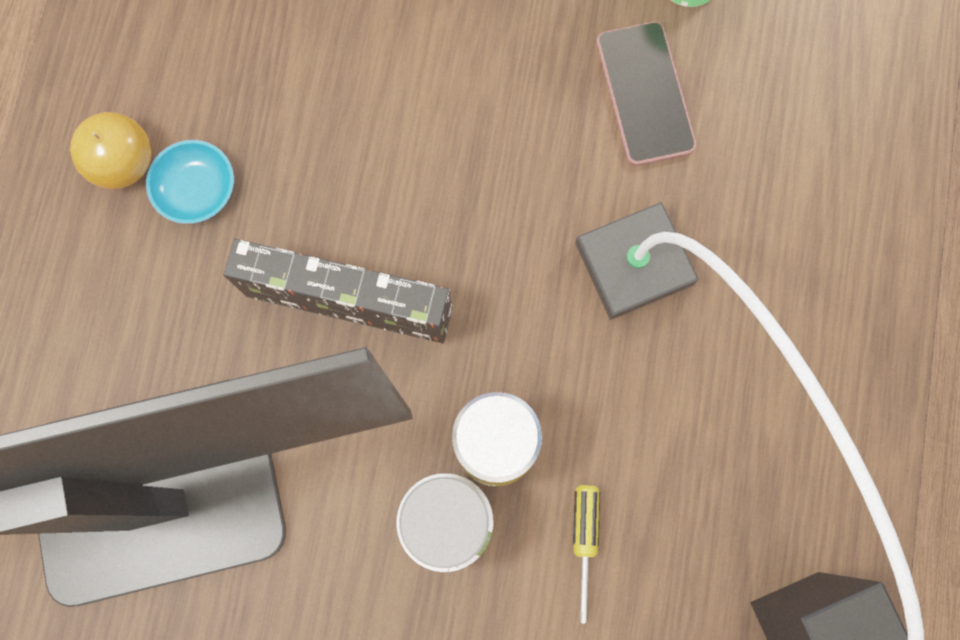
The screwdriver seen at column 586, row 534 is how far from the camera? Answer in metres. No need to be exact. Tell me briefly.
The depth is 0.89 metres.
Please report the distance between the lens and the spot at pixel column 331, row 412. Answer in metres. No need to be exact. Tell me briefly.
It's roughly 0.67 metres from the lens.
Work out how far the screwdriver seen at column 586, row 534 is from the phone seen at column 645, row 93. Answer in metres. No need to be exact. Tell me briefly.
Somewhere around 0.43 metres.
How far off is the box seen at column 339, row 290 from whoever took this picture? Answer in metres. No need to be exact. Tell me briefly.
0.87 metres, roughly.
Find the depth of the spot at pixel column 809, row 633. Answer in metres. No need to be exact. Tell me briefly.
Roughly 0.75 metres.
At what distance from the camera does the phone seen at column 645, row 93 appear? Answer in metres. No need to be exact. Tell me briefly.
Around 0.99 metres.
